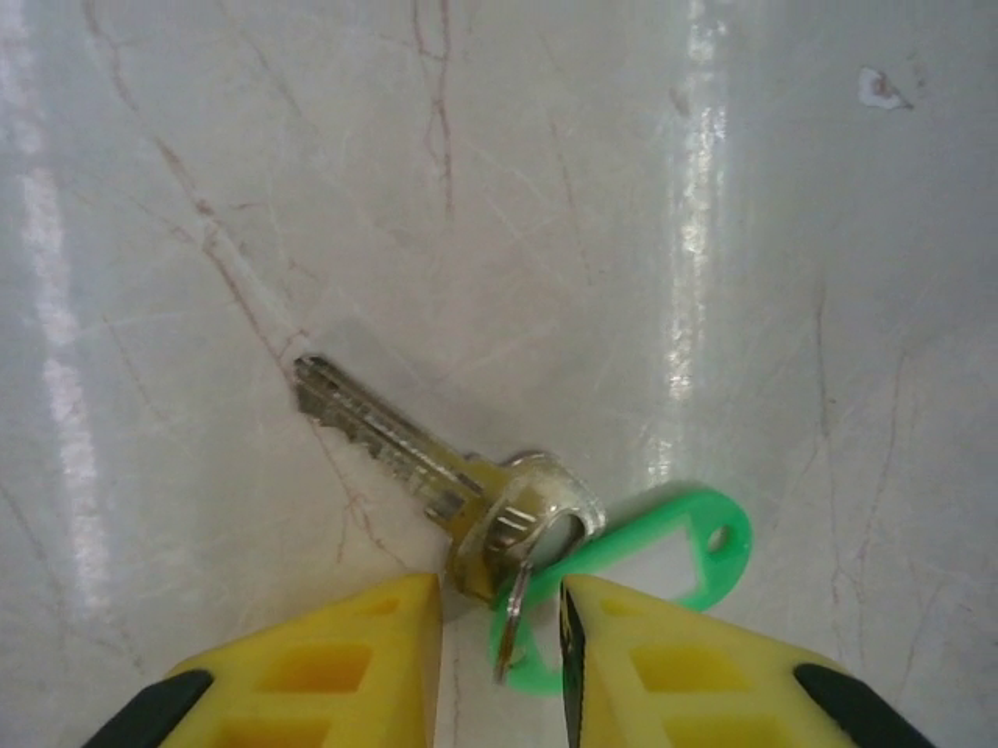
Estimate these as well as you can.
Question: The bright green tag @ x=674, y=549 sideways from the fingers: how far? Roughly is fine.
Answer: Estimate: 3 centimetres to the right.

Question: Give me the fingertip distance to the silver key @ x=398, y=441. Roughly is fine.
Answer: Something like 3 centimetres.

